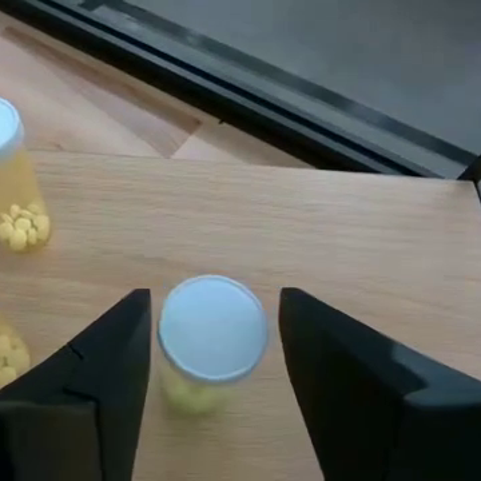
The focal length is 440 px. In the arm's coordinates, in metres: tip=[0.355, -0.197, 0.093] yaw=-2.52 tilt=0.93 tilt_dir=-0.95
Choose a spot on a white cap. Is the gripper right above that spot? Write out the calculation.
White cap: pixel (211, 329)
Where the gripper would land: (224, 311)
Gap right in the image ≈ -0.004 m
Gap up in the image ≈ -0.006 m
Image right, in the arm's axes = (cos(yaw), sin(yaw)) = (cos(-2.52), sin(-2.52)) = (-0.813, -0.582)
Image up, in the arm's axes = (-sin(yaw), cos(yaw)) = (0.582, -0.813)
Move = gap right × image right + gap up × image up = -0.004 × (-0.813, -0.582) + (-0.006) × (0.582, -0.813) = (0.000, 0.007) m
Target = tip + move = (0.355, -0.197) + (0.000, 0.007) = (0.355, -0.190) m
Distance to move = √(0.000² + 0.007²) = 0.007 m
Lined up (within 0.02 m)? 0.007 < 0.02, so yes
